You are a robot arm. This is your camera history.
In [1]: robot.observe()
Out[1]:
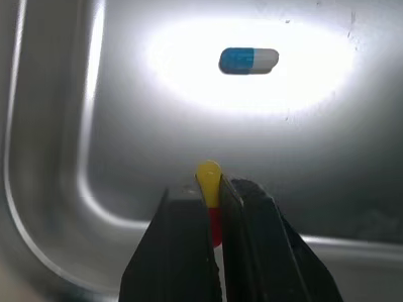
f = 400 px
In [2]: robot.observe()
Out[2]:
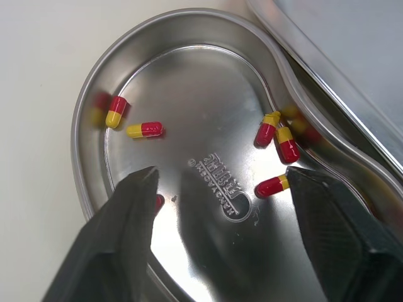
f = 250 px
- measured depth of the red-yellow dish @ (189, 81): 14.7 centimetres
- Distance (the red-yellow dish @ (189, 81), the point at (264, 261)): 10.6 centimetres
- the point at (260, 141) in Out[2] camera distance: 13.0 centimetres
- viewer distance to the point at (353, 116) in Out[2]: 11.5 centimetres
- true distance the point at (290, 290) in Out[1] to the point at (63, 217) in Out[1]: 9.0 centimetres
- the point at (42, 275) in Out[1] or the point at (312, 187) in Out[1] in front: the point at (42, 275) in Out[1]
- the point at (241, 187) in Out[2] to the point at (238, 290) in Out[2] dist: 4.9 centimetres
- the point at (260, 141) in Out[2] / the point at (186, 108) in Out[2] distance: 4.7 centimetres
